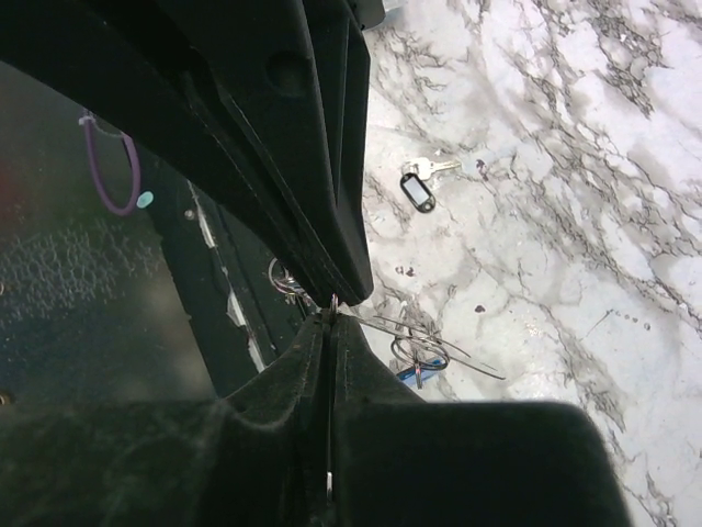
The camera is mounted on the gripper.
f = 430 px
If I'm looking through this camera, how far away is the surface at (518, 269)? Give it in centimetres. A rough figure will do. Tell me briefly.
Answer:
Relative to the camera, the surface at (518, 269) sits at a depth of 43 centimetres.
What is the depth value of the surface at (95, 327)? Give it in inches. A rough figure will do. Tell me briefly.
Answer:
In this image, the depth of the surface at (95, 327) is roughly 20 inches.
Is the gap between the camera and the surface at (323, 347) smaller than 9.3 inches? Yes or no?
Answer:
Yes.
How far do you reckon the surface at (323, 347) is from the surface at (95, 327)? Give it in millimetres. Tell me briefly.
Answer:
The distance separating the surface at (323, 347) and the surface at (95, 327) is roughly 502 millimetres.
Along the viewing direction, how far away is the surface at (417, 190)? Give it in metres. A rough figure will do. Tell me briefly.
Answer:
Along the camera's viewing axis, the surface at (417, 190) is 0.46 metres out.
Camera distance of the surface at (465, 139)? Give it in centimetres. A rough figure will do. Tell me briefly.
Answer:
The camera sees the surface at (465, 139) at a depth of 46 centimetres.
